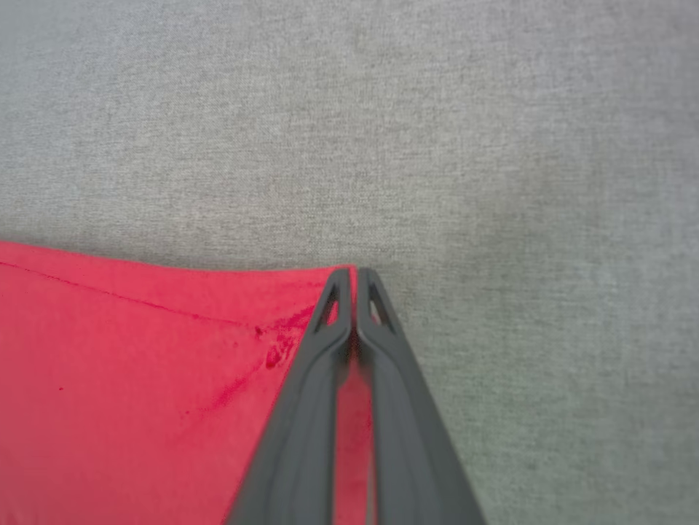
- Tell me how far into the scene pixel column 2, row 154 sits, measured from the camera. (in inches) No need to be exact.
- Maybe 8 inches.
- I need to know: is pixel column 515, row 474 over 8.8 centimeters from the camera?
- yep
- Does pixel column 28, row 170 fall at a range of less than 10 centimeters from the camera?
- nope
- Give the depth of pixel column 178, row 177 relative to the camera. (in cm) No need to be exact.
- Close to 16 centimeters.
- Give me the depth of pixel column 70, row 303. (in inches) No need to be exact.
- It's roughly 7 inches from the lens.
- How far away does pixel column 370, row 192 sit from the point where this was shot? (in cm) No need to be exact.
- 14 centimeters or so.
